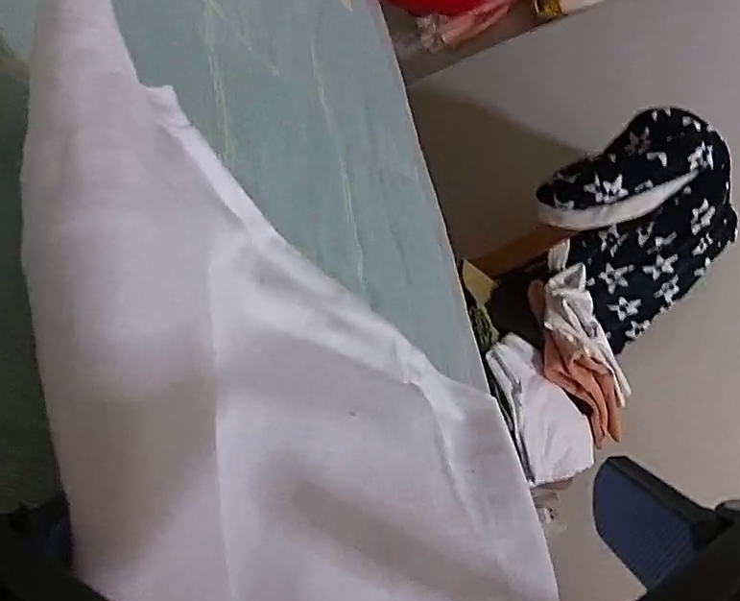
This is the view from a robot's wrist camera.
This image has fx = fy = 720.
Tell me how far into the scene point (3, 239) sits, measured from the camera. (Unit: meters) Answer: Around 0.185 m.
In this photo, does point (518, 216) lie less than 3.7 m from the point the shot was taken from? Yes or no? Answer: Yes.
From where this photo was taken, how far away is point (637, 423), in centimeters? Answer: I'd estimate 145.5 cm.
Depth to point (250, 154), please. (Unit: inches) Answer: Around 14.1 in.
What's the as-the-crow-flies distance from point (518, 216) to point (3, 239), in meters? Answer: Best guess: 1.608 m.
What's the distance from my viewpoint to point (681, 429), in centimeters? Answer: Approximately 140.9 cm.
